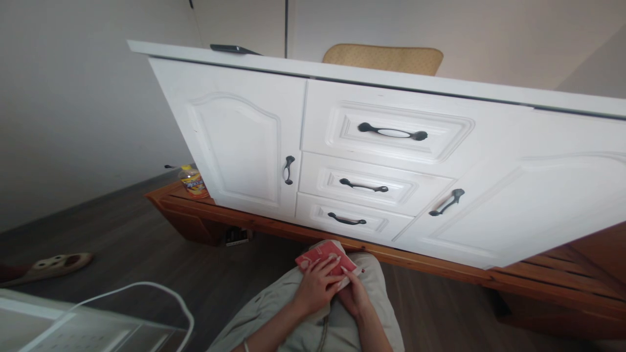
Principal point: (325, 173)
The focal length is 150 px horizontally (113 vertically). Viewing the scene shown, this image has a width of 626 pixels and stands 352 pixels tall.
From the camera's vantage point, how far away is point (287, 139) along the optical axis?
1.331 feet

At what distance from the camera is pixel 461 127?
0.945ft

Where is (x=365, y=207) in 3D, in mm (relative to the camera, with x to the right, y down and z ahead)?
(132, 149, 503)

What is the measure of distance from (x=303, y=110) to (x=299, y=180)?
27.2 cm

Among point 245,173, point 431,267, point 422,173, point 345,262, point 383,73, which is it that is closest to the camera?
point 383,73

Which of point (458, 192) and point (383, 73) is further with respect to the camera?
point (458, 192)

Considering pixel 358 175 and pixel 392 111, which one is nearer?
pixel 392 111

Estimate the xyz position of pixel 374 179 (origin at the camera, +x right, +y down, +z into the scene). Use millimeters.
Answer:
(135, 22, 425)

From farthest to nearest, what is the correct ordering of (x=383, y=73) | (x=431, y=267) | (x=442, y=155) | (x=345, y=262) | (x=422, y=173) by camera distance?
(x=431, y=267), (x=345, y=262), (x=422, y=173), (x=442, y=155), (x=383, y=73)

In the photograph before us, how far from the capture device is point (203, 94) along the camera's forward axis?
37.5cm

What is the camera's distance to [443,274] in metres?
0.642

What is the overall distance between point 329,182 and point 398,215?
0.906ft

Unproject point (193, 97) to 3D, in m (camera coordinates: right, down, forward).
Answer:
(-0.338, -0.257, 0.387)

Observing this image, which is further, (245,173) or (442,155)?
(245,173)

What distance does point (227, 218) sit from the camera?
725 millimetres

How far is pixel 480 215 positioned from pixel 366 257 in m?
0.433

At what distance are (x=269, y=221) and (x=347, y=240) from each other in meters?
0.362

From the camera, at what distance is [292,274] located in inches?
18.39

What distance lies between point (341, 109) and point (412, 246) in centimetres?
71.0

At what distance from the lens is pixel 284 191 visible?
546 millimetres

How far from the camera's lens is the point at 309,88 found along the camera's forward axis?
299mm

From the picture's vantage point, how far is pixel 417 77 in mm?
249

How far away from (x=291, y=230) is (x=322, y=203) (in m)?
0.256
